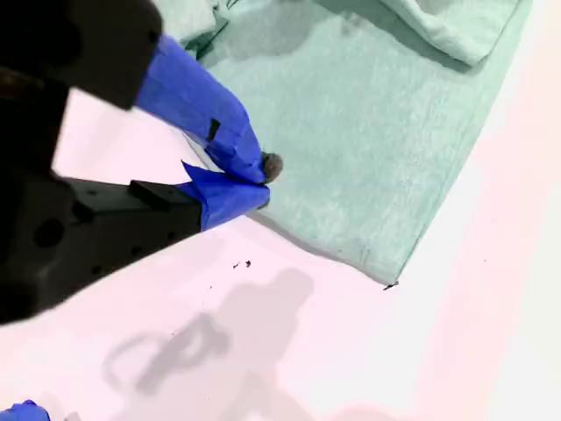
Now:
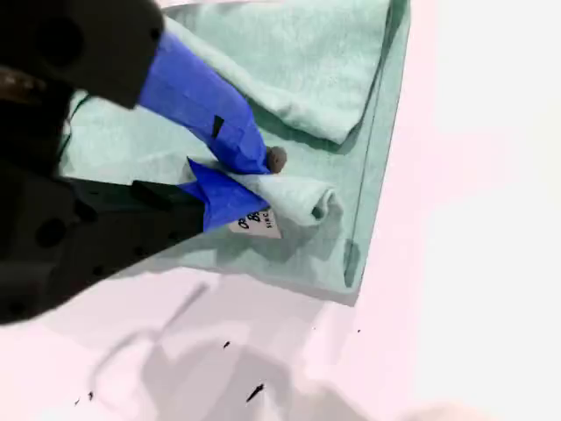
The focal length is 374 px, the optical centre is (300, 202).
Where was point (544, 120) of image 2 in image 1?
out of view
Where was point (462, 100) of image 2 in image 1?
out of view
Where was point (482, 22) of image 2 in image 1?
out of view
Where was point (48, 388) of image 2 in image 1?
[181, 258]
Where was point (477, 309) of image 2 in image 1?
out of view
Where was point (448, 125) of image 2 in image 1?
out of view
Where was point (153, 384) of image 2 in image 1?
[286, 270]
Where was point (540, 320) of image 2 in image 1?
out of view
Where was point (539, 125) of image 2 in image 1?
out of view
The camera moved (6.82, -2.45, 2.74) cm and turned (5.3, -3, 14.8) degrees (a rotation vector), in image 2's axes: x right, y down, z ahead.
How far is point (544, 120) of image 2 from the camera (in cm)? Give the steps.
In image 1: out of view, so can't triangulate
Estimated depth ≈ 11.0 cm
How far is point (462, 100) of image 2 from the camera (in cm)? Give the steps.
In image 1: out of view, so can't triangulate
Estimated depth ≈ 12.0 cm
